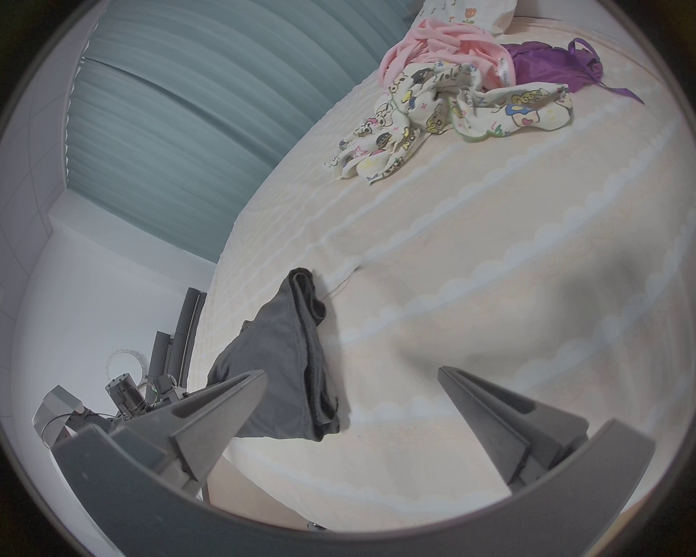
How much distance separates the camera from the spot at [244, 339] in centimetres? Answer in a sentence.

I'd estimate 28.8 cm.

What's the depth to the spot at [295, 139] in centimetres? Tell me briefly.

Roughly 121.9 cm.

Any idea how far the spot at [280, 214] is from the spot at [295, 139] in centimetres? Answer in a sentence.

It's about 116.0 cm.

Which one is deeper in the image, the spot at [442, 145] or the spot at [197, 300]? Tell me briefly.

The spot at [197, 300].

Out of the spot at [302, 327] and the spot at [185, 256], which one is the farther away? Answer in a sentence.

I think the spot at [185, 256].

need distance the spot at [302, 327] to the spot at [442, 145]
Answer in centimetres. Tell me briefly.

Close to 28.0 cm.

